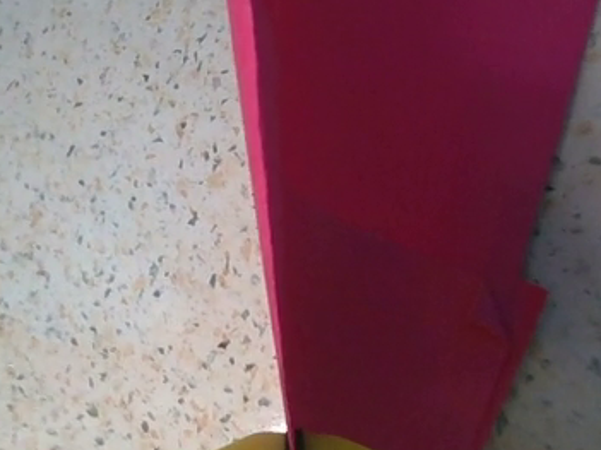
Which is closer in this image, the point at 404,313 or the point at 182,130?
the point at 404,313

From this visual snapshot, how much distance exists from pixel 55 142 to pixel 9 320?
5.7 cm

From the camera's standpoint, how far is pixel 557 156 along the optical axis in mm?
117

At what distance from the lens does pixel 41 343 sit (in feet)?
0.64

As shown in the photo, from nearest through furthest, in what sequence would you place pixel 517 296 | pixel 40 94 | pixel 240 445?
pixel 240 445 → pixel 517 296 → pixel 40 94

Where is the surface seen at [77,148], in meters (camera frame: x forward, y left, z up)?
(0.199, 0.067, 0.023)

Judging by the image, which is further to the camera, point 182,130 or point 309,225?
point 182,130

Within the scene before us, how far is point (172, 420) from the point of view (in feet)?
0.52

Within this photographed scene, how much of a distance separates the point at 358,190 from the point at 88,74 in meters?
0.11

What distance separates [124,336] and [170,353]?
0.70 inches

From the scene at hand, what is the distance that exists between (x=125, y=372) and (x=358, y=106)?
92 mm

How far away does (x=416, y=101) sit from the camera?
0.418ft

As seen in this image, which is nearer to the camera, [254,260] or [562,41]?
[562,41]

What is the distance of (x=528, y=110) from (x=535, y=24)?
0.051ft

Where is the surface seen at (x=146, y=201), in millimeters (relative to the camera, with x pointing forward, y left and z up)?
(177, 41, 6)

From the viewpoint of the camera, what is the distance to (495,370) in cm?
11.4

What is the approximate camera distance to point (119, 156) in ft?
0.61

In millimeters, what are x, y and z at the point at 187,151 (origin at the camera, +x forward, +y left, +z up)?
(171, 29, 19)

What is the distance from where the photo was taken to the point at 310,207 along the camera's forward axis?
126 millimetres

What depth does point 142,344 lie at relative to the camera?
169mm

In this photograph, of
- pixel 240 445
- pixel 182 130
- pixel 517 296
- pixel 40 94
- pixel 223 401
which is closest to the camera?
pixel 240 445

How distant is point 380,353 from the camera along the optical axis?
122mm
